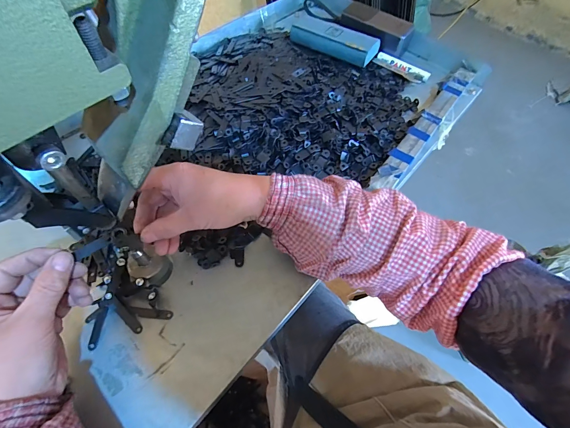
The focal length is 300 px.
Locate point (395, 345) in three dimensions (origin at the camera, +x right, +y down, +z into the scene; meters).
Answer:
(0.182, 0.216, 0.496)

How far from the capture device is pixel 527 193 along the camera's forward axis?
1575 millimetres

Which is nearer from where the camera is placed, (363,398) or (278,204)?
(278,204)

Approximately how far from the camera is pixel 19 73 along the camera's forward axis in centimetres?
11.6

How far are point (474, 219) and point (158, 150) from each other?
196.5 cm

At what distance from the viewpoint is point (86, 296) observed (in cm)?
26.1

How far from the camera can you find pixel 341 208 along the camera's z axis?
28.0 cm

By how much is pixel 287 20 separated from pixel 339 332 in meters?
0.612

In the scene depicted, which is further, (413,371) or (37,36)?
(413,371)

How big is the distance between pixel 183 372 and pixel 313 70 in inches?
18.78

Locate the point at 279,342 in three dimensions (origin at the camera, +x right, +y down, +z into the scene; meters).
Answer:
(-0.010, 0.231, 0.540)

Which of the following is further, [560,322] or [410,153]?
[410,153]

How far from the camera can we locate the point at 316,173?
0.408m

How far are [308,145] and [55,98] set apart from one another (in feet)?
1.039

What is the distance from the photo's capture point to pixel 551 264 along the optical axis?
2.525 ft

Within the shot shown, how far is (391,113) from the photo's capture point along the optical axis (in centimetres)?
48.2

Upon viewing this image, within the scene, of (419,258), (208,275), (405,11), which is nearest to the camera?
(419,258)

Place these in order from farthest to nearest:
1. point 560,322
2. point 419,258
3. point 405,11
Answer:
1. point 405,11
2. point 419,258
3. point 560,322

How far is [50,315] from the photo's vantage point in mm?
230

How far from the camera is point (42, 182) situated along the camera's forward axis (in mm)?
391

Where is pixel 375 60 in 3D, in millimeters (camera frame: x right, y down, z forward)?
(165, -281, 550)

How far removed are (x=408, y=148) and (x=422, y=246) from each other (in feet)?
0.630

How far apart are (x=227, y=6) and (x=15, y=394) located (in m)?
1.428
